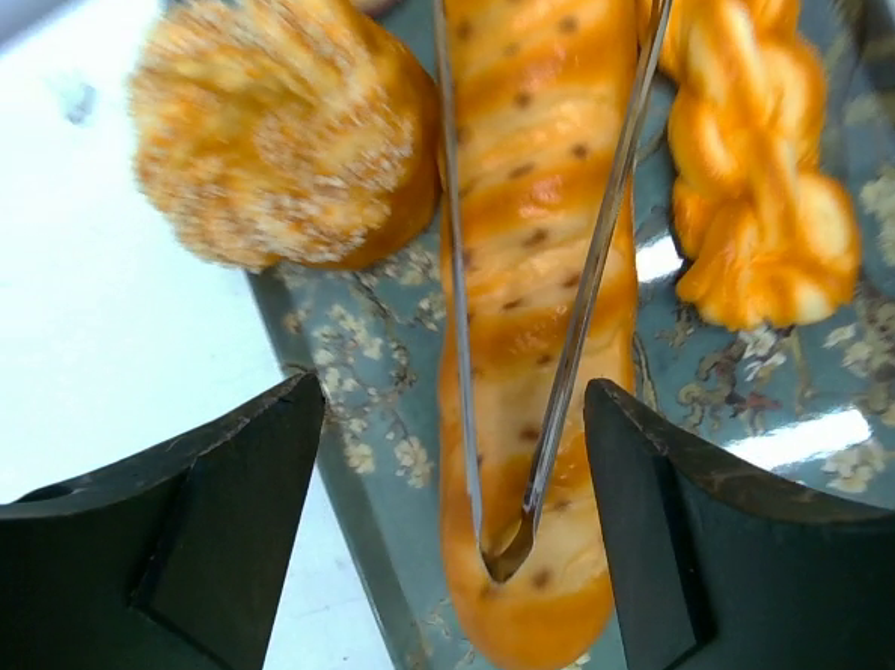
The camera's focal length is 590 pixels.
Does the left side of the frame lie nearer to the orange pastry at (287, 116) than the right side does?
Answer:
yes
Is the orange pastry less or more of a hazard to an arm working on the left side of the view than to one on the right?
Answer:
more
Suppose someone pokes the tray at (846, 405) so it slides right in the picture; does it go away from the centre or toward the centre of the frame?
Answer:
away from the centre
